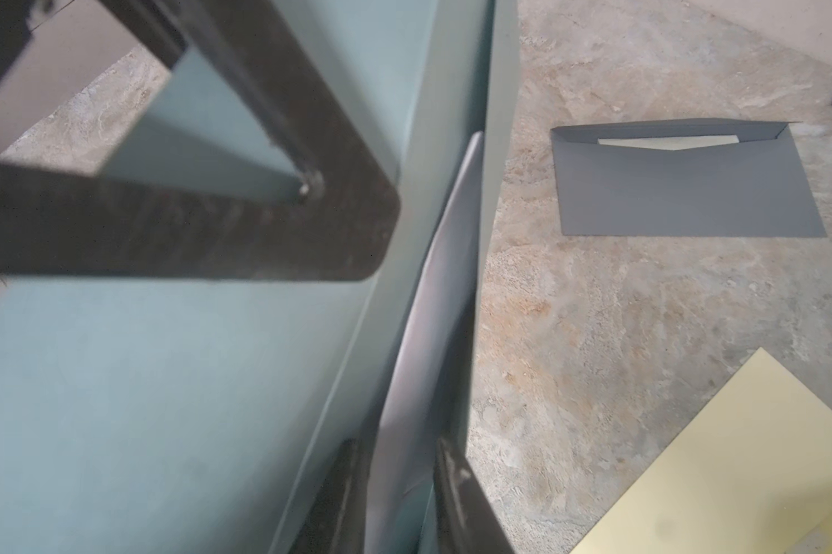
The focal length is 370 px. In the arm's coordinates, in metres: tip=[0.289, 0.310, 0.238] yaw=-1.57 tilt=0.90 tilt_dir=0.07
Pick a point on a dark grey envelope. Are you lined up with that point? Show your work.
Dark grey envelope: pixel (734, 188)
Spot straight below the gripper: (422, 435)
Error right in the image ≈ 0.294 m
Error up in the image ≈ 0.197 m
Image right, in the arm's axes = (cos(yaw), sin(yaw)) = (cos(-1.57), sin(-1.57)) = (0.001, -1.000)
Image up, in the arm's axes = (-sin(yaw), cos(yaw)) = (1.000, 0.001)
Move = error right × image right + error up × image up = 0.294 × (0.001, -1.000) + 0.197 × (1.000, 0.001) = (0.197, -0.294) m
Target = tip + move = (0.289, 0.310) + (0.197, -0.294) = (0.486, 0.016) m
Length of the move = √(0.197² + (-0.294)²) = 0.354 m
Lined up (within 0.02 m)? 0.354 ≥ 0.02, so no
